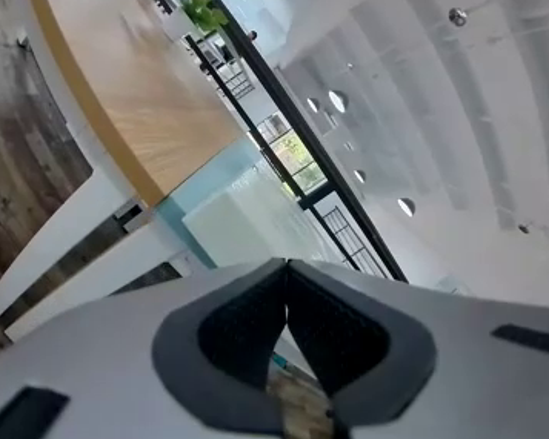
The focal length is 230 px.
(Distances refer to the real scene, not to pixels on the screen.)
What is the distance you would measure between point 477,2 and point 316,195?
2.404 metres

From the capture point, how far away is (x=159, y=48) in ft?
1.442

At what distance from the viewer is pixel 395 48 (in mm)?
2334

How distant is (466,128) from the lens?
2.319 m

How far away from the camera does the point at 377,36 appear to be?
240.9 centimetres

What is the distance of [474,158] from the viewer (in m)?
2.541

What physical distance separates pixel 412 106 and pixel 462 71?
1.072 m

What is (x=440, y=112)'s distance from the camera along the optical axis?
252.6 cm

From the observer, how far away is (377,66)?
286.5cm

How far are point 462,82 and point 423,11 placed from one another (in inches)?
37.72

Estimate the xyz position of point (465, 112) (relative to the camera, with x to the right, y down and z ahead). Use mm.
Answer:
(2416, -1187, 2186)

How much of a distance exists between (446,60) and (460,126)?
938mm

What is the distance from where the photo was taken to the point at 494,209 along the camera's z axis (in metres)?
2.743

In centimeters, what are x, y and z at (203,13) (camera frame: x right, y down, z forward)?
(-24.1, -63.6, 53.2)

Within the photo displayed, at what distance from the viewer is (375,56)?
8.921ft

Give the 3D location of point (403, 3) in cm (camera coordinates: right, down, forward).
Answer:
(155.0, -242.5, 171.4)
